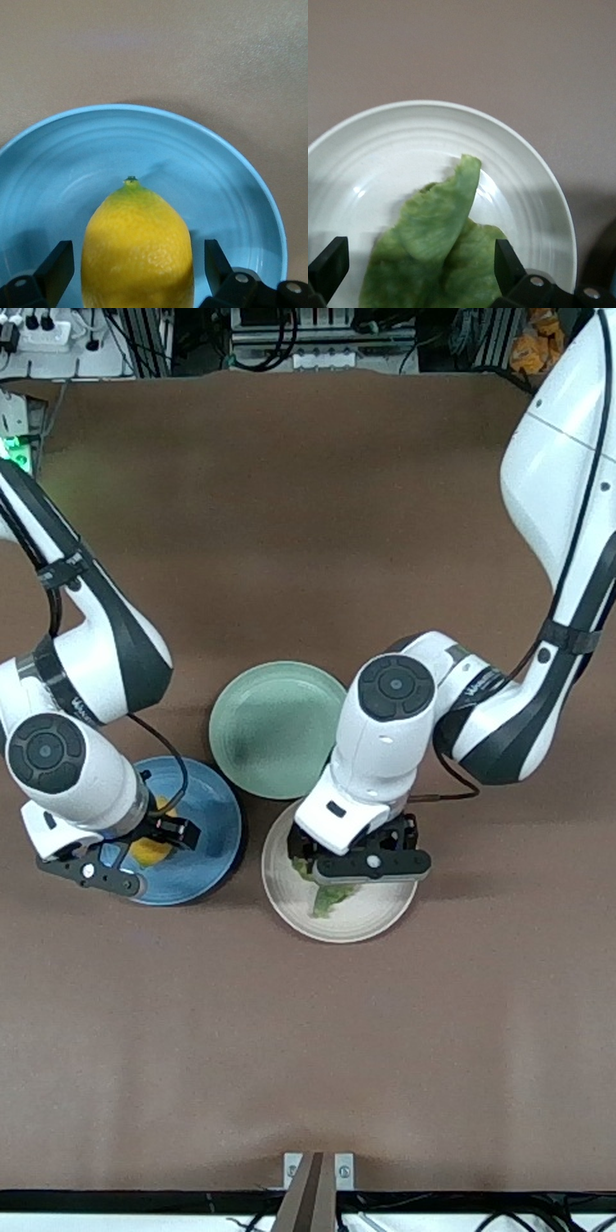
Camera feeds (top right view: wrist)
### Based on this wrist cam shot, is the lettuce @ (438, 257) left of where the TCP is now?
No.

